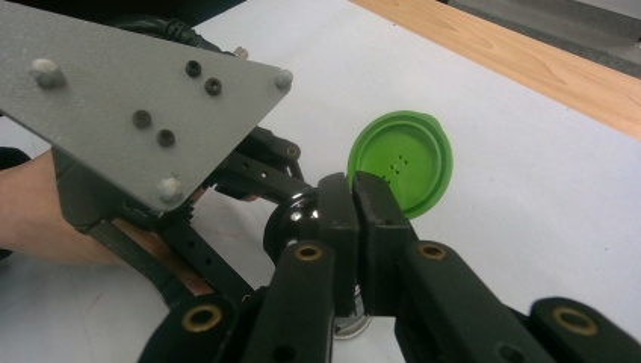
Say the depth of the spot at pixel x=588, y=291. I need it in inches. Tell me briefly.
I'd estimate 7.5 inches.
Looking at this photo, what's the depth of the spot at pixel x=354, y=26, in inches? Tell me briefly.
The camera is 14.8 inches from the spot at pixel x=354, y=26.
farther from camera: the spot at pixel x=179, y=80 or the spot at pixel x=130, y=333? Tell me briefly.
The farther one is the spot at pixel x=130, y=333.
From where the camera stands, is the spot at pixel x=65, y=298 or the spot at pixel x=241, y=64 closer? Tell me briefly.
The spot at pixel x=241, y=64 sits closer.
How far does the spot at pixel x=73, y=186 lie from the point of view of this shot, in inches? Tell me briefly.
Close to 4.4 inches.
